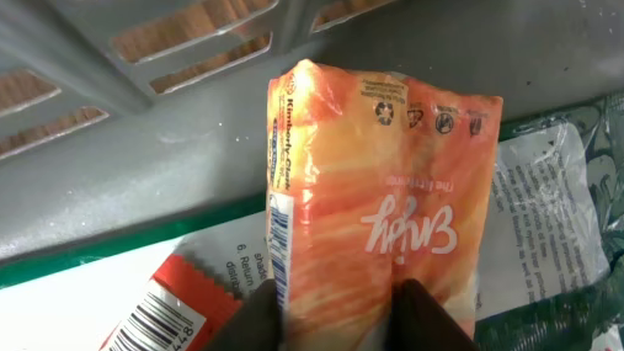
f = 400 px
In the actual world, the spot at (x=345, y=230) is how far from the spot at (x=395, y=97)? Straight line: 0.027 m.
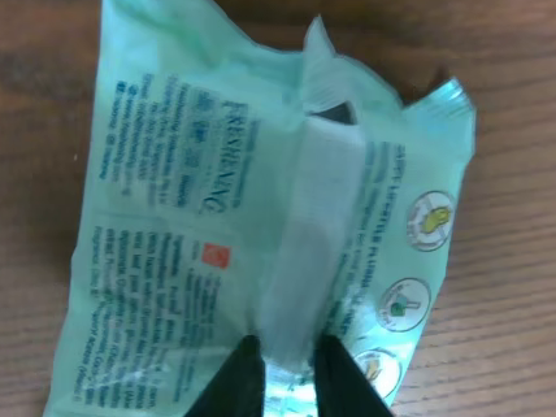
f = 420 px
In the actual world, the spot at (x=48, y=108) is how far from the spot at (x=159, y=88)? Straight line: 0.030 m.
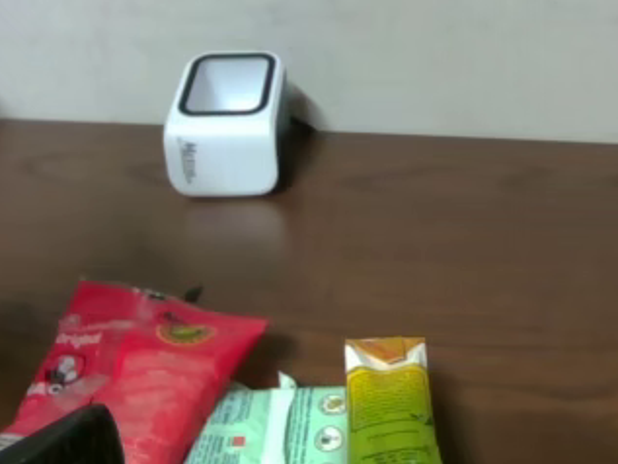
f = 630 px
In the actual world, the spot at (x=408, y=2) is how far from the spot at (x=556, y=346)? Straight line: 0.343 m.
